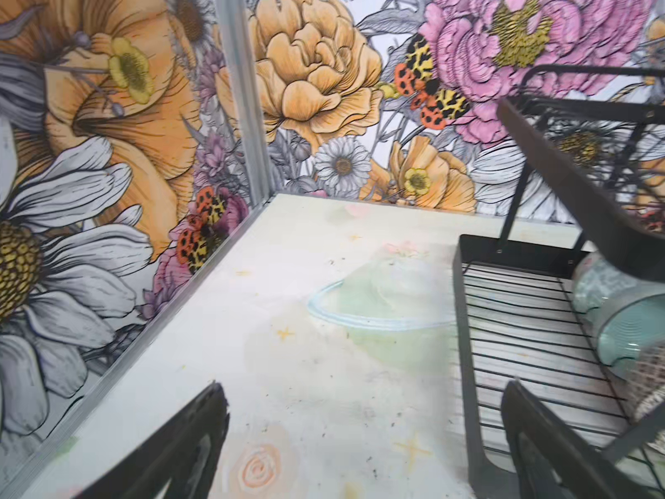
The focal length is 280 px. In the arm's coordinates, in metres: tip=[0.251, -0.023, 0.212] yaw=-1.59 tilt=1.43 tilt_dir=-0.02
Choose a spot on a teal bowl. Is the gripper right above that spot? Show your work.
Teal bowl: at (658, 329)
Going straight down, the gripper lands: below the image
Error right in the image ~ 0.306 m
Error up in the image ~ 0.135 m
Image right, in the arm's axes = (cos(yaw), sin(yaw)) = (cos(-1.59), sin(-1.59)) = (-0.019, -1.000)
Image up, in the arm's axes = (-sin(yaw), cos(yaw)) = (1.000, -0.019)
Move = error right * image right + error up * image up = 0.306 * (-0.019, -1.000) + 0.135 * (1.000, -0.019) = (0.129, -0.309) m
Target = tip + move = (0.251, -0.023) + (0.129, -0.309) = (0.380, -0.332) m
Length of the move = sqrt(0.129**2 + (-0.309)**2) = 0.335 m
Lined up (within 0.02 m)? 0.335 >= 0.02, so no
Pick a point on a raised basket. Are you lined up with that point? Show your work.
Raised basket: at (581, 173)
Going straight down, the gripper lands: below the image
Error right in the image ~ 0.107 m
Error up in the image ~ 0.082 m
Image right, in the arm's axes = (cos(yaw), sin(yaw)) = (cos(-1.59), sin(-1.59)) = (-0.019, -1.000)
Image up, in the arm's axes = (-sin(yaw), cos(yaw)) = (1.000, -0.019)
Move = error right * image right + error up * image up = 0.107 * (-0.019, -1.000) + 0.082 * (1.000, -0.019) = (0.080, -0.109) m
Target = tip + move = (0.251, -0.023) + (0.080, -0.109) = (0.331, -0.132) m
Length of the move = sqrt(0.080**2 + (-0.109)**2) = 0.135 m
Lined up (within 0.02 m)? 0.135 >= 0.02, so no
